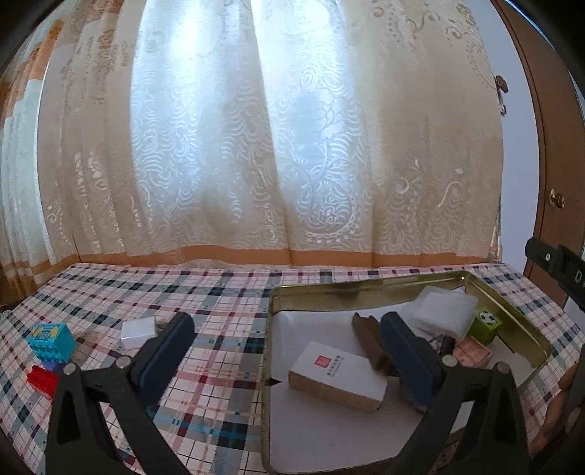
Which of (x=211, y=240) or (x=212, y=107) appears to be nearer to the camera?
(x=212, y=107)

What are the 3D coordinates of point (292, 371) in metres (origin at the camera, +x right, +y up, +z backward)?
(0.005, -0.096, -0.158)

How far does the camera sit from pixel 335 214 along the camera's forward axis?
357 millimetres

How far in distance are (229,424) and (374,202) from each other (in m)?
0.369

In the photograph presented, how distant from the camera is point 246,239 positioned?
39.0 centimetres

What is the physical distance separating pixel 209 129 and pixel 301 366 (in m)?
0.374

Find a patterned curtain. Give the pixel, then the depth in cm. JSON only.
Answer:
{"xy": [274, 145], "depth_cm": 32.5}

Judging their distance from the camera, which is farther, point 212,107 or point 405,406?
point 212,107

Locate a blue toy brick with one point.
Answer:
[51, 338]

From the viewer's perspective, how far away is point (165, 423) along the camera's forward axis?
0.415ft

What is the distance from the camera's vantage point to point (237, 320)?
0.273m

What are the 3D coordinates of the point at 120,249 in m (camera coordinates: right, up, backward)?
(-0.387, 0.002, -0.418)

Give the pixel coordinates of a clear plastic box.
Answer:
[439, 311]

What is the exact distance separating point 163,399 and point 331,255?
13.31 inches

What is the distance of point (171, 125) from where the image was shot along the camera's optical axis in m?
0.326

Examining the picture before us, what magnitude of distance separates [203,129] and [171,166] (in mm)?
90

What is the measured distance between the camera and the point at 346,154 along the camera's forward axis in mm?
309

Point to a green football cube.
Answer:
[488,325]

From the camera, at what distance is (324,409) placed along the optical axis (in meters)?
0.144

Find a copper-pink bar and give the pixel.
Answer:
[471,352]

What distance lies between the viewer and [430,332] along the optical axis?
197 mm

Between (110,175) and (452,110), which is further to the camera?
(110,175)

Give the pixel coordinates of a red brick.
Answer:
(41, 379)
